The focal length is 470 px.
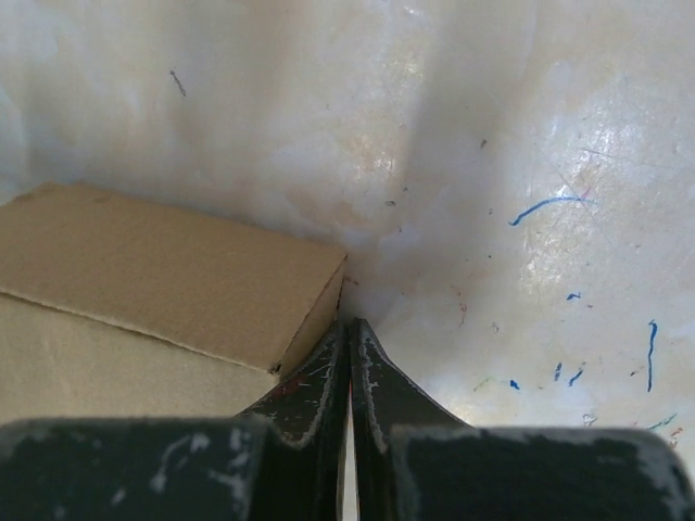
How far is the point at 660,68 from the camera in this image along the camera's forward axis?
99 millimetres

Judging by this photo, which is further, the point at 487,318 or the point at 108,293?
the point at 487,318

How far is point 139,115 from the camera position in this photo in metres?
0.14

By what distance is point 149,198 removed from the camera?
0.489 feet

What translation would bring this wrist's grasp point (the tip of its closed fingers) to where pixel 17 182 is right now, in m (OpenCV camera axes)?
(-0.112, -0.048, 0.011)

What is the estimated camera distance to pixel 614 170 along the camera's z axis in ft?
0.36

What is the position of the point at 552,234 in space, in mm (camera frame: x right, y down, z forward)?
(54, -7, 121)

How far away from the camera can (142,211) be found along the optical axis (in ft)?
0.46

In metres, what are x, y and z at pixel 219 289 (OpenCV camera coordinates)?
(-0.031, 0.007, 0.114)

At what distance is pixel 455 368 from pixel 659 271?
64mm

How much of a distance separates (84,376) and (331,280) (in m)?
0.07

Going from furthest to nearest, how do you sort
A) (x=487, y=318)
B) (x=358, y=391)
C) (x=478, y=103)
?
(x=487, y=318) > (x=478, y=103) > (x=358, y=391)

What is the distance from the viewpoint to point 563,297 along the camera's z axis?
12.8cm

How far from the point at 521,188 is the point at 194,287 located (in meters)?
0.09

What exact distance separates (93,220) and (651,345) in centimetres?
15.9

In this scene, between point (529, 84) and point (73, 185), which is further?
point (73, 185)

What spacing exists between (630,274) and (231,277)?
0.10 m

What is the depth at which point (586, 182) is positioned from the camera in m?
0.11

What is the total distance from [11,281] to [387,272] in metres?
0.09

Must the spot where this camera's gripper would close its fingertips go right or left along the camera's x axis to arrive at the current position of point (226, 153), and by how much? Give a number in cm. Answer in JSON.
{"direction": "left", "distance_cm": 3.5}

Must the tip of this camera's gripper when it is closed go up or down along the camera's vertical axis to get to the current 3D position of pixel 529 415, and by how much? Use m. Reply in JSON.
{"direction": "down", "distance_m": 0.028}

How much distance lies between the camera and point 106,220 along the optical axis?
13.3 centimetres

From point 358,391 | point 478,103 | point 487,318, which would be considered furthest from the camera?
point 487,318

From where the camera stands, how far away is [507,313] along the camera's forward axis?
0.441 feet

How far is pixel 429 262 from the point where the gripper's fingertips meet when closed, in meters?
0.03

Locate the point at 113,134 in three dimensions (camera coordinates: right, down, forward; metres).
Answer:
(-0.070, -0.038, 0.142)
